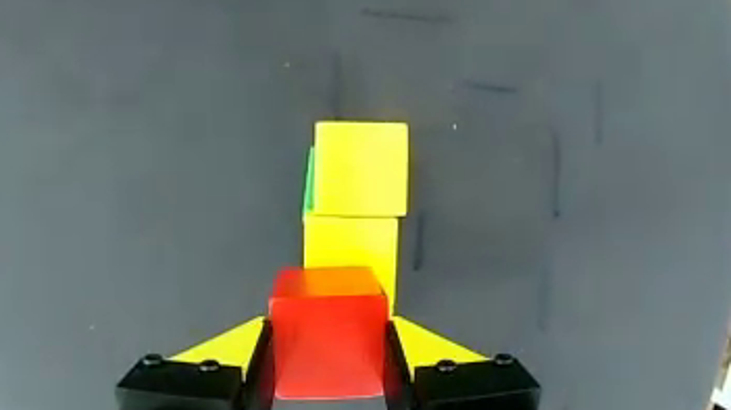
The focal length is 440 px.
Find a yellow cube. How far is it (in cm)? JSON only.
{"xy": [361, 159], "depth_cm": 13.9}
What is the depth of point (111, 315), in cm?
21.9
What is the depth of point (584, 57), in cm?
23.8
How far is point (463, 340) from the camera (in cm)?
23.0
